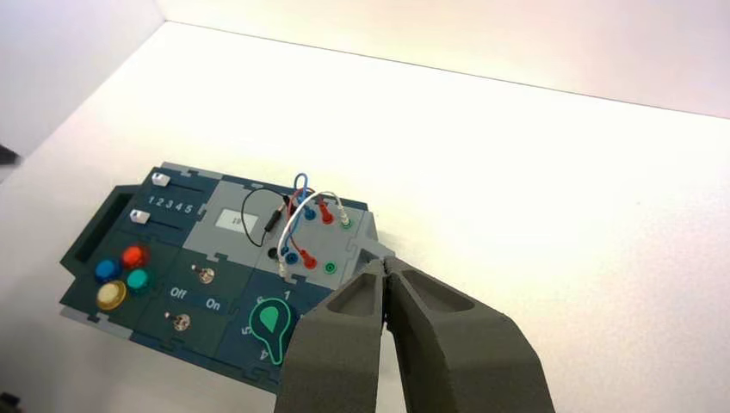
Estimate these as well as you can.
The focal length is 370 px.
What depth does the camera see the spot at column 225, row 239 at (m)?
roughly 0.424 meters
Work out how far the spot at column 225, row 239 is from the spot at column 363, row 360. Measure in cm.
roughly 38.9 centimeters
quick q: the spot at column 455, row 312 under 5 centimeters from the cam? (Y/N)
N
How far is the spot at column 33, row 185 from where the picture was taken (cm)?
roughly 63.3 centimeters
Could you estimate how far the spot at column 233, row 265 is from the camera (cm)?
roughly 40.6 centimeters
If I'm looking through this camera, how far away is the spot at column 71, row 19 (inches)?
roughly 26.6 inches
